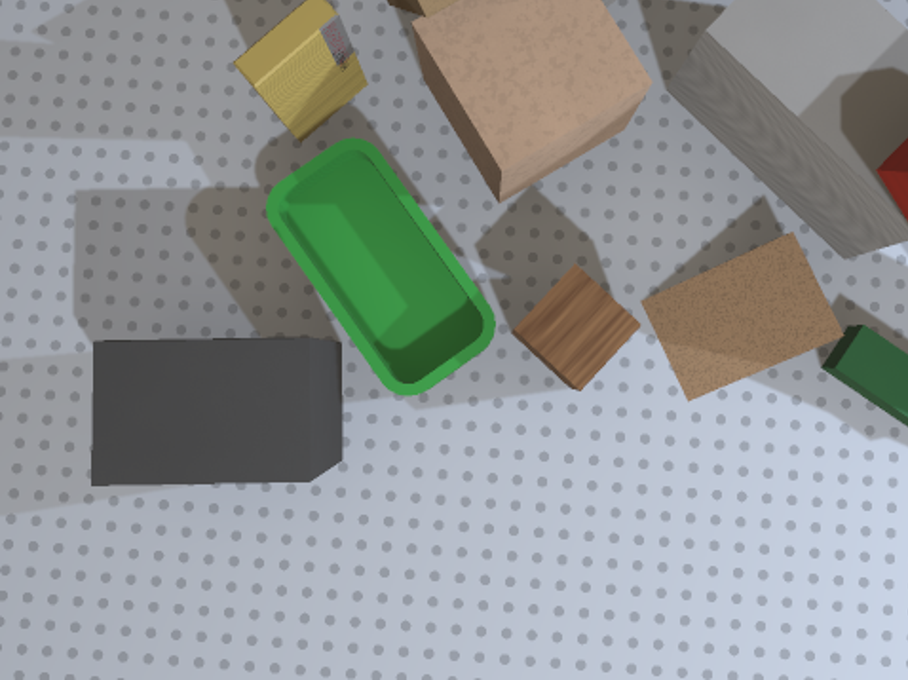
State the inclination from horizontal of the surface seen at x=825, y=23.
0 deg
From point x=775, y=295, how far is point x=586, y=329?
0.082 metres
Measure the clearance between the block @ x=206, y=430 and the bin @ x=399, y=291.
0.006 metres
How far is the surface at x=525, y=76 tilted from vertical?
90 deg
